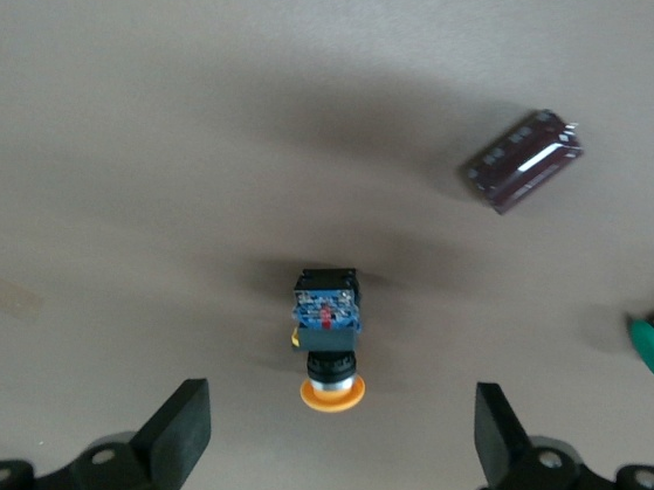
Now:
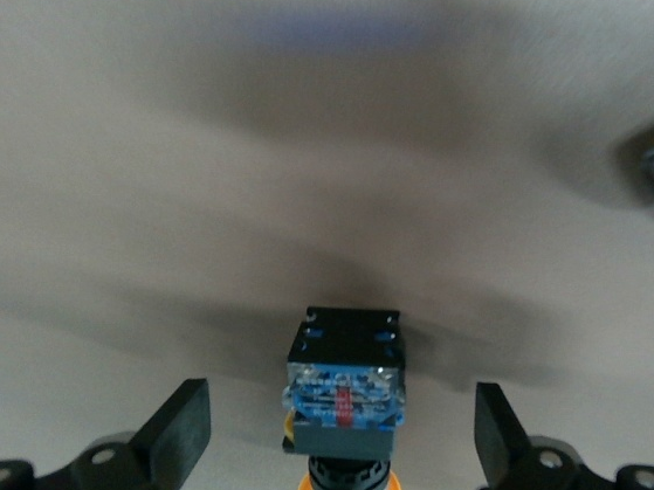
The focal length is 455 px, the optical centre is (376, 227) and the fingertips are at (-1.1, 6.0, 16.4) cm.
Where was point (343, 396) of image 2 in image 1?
[324, 309]
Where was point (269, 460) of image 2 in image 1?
[282, 379]
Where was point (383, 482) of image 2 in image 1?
[351, 370]
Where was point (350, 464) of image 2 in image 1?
[331, 356]
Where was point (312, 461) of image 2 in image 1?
[309, 358]
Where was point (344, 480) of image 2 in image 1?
[328, 365]
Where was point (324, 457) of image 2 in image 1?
[316, 352]
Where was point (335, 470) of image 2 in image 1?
[322, 360]
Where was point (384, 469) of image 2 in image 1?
[351, 362]
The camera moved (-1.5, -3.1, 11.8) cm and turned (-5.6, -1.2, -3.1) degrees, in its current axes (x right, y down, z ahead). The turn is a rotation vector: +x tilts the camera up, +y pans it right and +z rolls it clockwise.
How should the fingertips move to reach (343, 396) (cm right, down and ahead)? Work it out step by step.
In image 1: (324, 309)
Lens distortion: small
Without the rotation = (324, 309) rotated by (5.6, 1.2, 3.1) degrees = (331, 261)
Parallax in y = 261 - 396 = -135 px
Pixels from centre = 261 - 227 = 34 px
Depth = (focal length * move down - pixels from centre * move ahead) / parallax = (455 * (-3.1) - 34 * 11.8) / (-135) = (-1410.5 - 401.2) / (-135) = -1811.7 / (-135) = 13.4 cm
Right of the camera = (x - centre x) * depth / focal length = (343 - 376) * 13.4 / 455 = -1.0 cm
Down from the camera = (y - centre y) * depth / focal length = (396 - 227) * 13.4 / 455 = 5.0 cm
Offset = (right, down, depth) - fingertips = (-1.0, 5.0, 13.4) - (-1.1, 6.0, 16.4) = (0.1, -1.0, -3.0) cm
Between the fingers? maybe
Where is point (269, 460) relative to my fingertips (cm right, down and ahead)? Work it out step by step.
In image 1: (282, 379)
Lens distortion: small
Without the rotation = (282, 379) rotated by (5.6, 1.2, 3.1) degrees = (288, 326)
Parallax in y = 326 - 460 = -134 px
Pixels from centre = 326 - 227 = 99 px
Depth = (focal length * move down - pixels from centre * move ahead) / parallax = (455 * (-3.1) - 99 * 11.8) / (-134) = (-1410.5 - 1168.2) / (-134) = -2578.7 / (-134) = 19.2 cm
Right of the camera = (x - centre x) * depth / focal length = (269 - 376) * 19.2 / 455 = -4.5 cm
Down from the camera = (y - centre y) * depth / focal length = (460 - 227) * 19.2 / 455 = 9.8 cm
Offset = (right, down, depth) - fingertips = (-4.5, 9.8, 19.2) - (-1.1, 6.0, 16.4) = (-3.4, 3.8, 2.8) cm
Between the fingers? no
